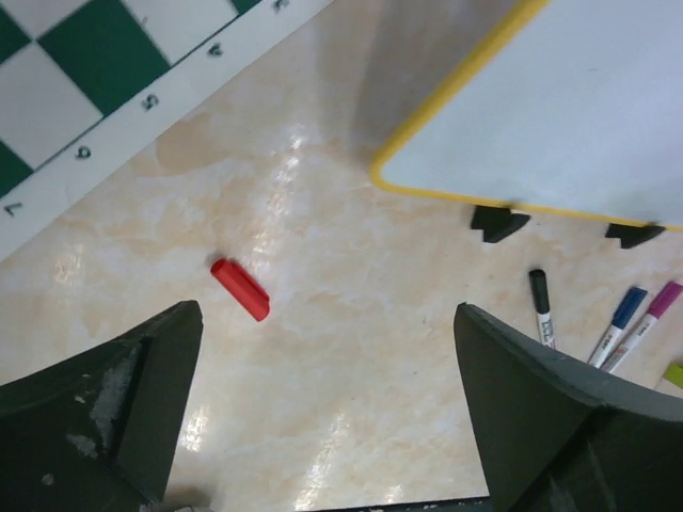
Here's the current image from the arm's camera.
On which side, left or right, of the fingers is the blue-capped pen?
Right

